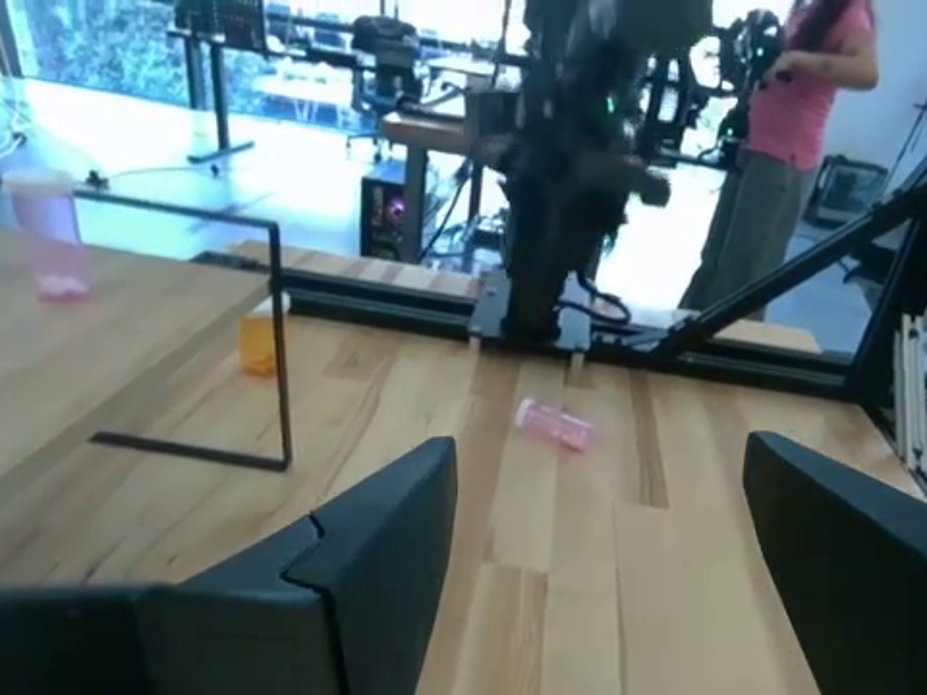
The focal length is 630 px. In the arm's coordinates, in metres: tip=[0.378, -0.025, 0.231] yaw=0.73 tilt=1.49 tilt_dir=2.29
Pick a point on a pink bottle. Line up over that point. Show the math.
Pink bottle: pixel (41, 190)
Spot straight below the gripper: below the picture
Offset right in the picture ≈ -0.242 m
Offset up in the picture ≈ 0.200 m
Picture right, in the arm's axes = (cos(yaw), sin(yaw)) = (cos(0.73), sin(0.73)) = (0.745, 0.667)
Picture up, in the arm's axes = (-sin(yaw), cos(yaw)) = (-0.667, 0.745)
Move = offset right × picture right + offset up × picture up = -0.242 × (0.745, 0.667) + 0.200 × (-0.667, 0.745) = (-0.314, -0.012) m
Target = tip + move = (0.378, -0.025) + (-0.314, -0.012) = (0.064, -0.037) m
Distance to move = √((-0.314)² + (-0.012)²) = 0.314 m
Lined up to begin with (within 0.02 m)? 0.314 ≥ 0.02, so no
